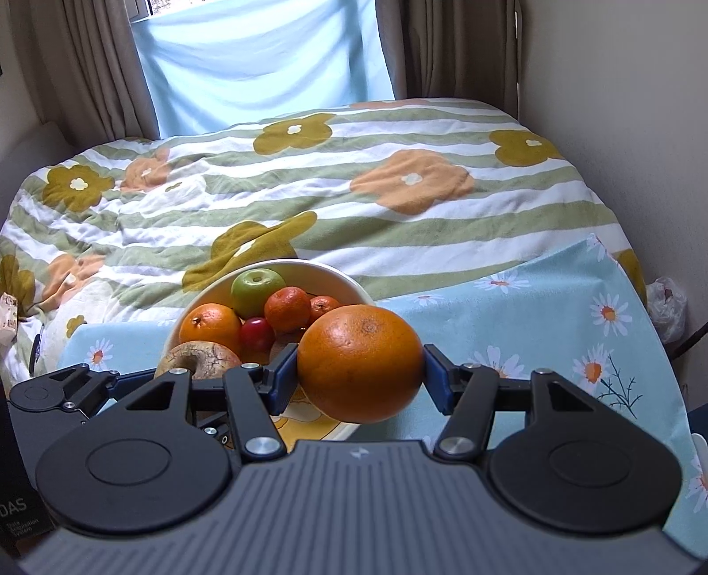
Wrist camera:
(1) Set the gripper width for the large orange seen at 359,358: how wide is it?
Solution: 4.7 centimetres
